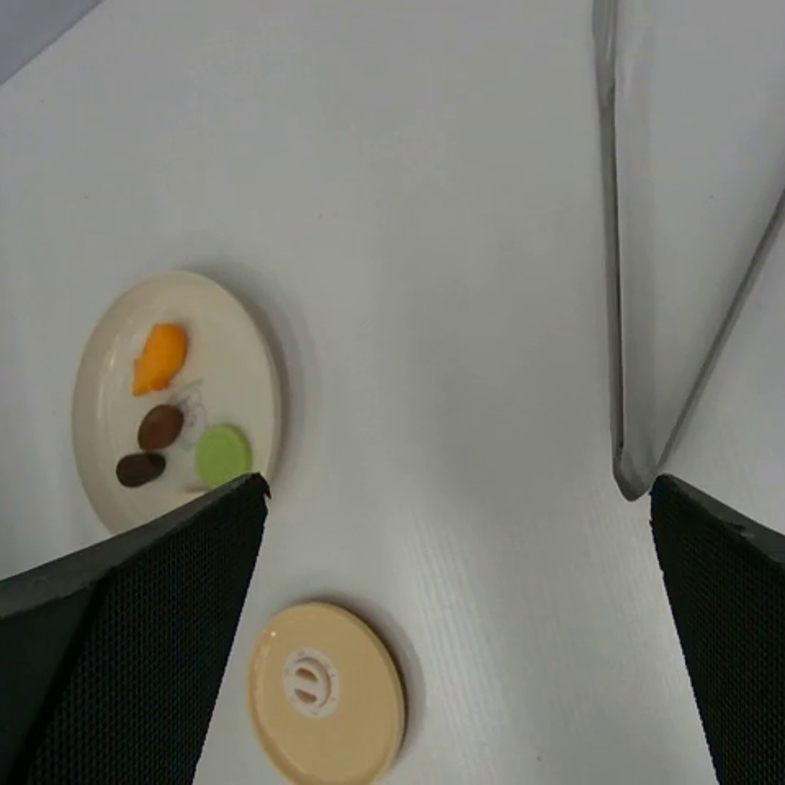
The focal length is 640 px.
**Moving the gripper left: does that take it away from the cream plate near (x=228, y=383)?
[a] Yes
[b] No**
b

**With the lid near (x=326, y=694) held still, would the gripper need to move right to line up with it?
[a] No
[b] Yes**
a

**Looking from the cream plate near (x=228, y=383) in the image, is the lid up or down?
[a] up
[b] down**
b

